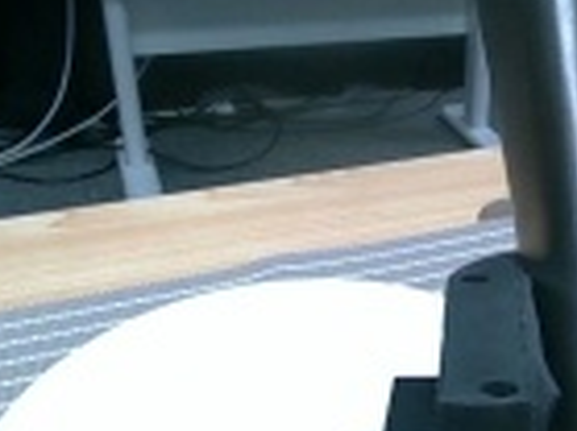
Depth to the spot at pixel (85, 18), please. A rough figure will do.
Answer: 6 feet
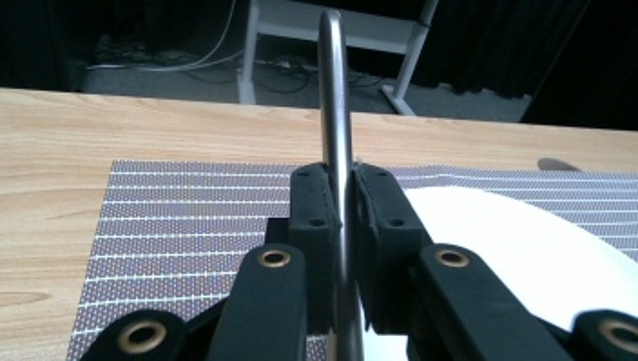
Depth to the spot at pixel (71, 29), please. A rough figure will do.
Answer: 4 feet
